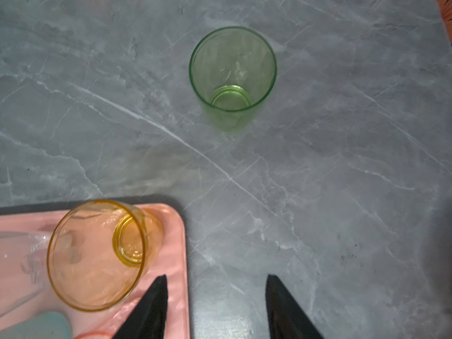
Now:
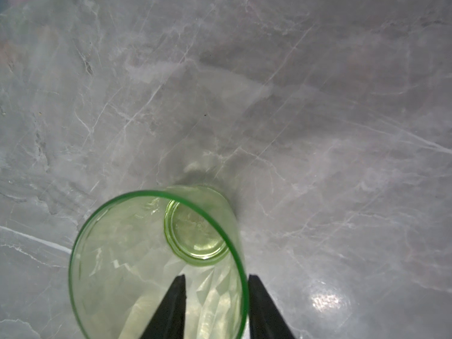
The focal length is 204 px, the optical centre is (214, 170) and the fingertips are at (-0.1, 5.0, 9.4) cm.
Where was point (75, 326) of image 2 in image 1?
[118, 167]
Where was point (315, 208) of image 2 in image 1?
[300, 114]
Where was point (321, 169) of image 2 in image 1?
[305, 94]
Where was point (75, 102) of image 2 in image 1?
[166, 27]
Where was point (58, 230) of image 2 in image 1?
[128, 99]
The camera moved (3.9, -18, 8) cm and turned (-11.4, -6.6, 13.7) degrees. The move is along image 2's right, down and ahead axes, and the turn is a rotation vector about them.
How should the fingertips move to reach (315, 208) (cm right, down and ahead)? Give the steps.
In image 1: (300, 114)
Lens distortion: small
With the camera's turn undone = (300, 114) rotated by (11.4, 6.6, -13.7) degrees = (315, 37)
Shift in y = 37 − 208 = -171 px
Pixels from centre = 37 − 170 = -133 px
Depth = (focal length × move down − pixels from centre × move ahead) / shift = (204 × (-18) − (-133) × 8) / (-171) = (-3672 − (-1064)) / (-171) = -2608 / (-171) = 15.3 cm
Right of the camera ≈ 7.6 cm
Down from the camera ≈ 2.7 cm
Offset = (right, down, depth) − fingertips = (7.6, 2.7, 15.3) − (-0.1, 5.0, 9.4) = (7.7, -2.3, 5.9) cm
Between the fingers? no
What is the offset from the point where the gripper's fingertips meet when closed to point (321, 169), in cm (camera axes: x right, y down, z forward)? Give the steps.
In image 1: (305, 94)
Lens distortion: small
With the camera's turn undone = (305, 94) rotated by (11.4, 6.6, -13.7) degrees = (317, 10)
Shift in y = 10 − 169 = -159 px
Pixels from centre = 10 − 170 = -160 px
Depth = (focal length × move down − pixels from centre × move ahead) / shift = (204 × (-18) − (-160) × 8) / (-159) = (-3672 − (-1280)) / (-159) = -2392 / (-159) = 15.0 cm
Right of the camera = (x − centre x) × depth / focal length = (321 − 214) × 15.0 / 204 = 7.9 cm
Down from the camera = (y − centre y) × depth / focal length = (169 − 170) × 15.0 / 204 = -0.1 cm
Offset = (right, down, depth) − fingertips = (7.9, -0.1, 15.0) − (-0.1, 5.0, 9.4) = (8.0, -5.1, 5.6) cm
Between the fingers? no
